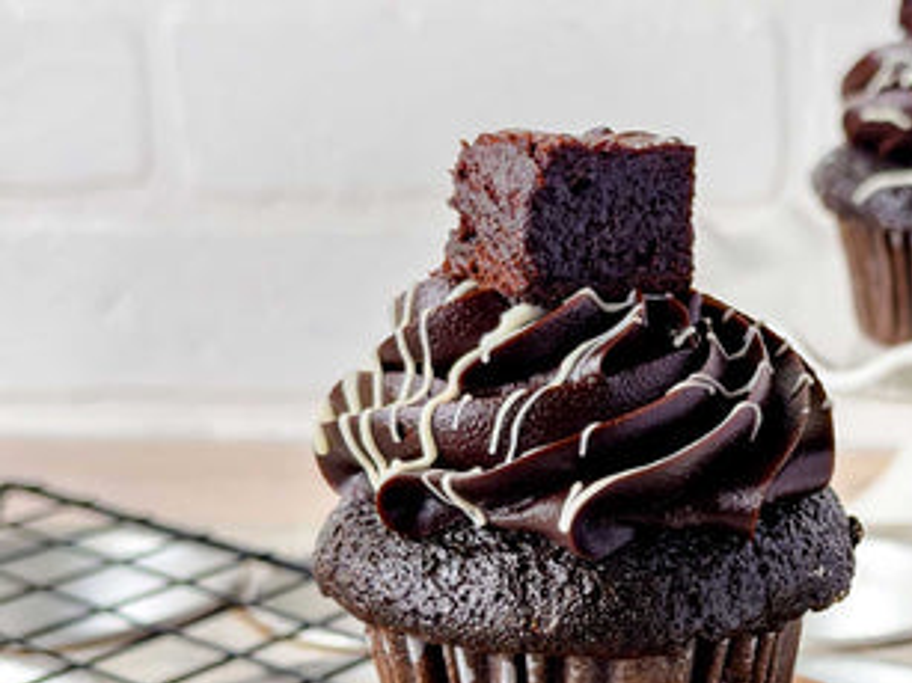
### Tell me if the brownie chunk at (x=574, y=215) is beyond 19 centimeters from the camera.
Yes

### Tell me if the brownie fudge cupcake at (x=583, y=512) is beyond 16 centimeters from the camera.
Yes

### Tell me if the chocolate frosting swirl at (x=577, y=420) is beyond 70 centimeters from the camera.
No

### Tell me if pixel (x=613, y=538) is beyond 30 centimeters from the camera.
Yes

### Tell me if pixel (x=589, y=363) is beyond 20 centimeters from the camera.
Yes

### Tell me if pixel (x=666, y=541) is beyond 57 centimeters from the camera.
No

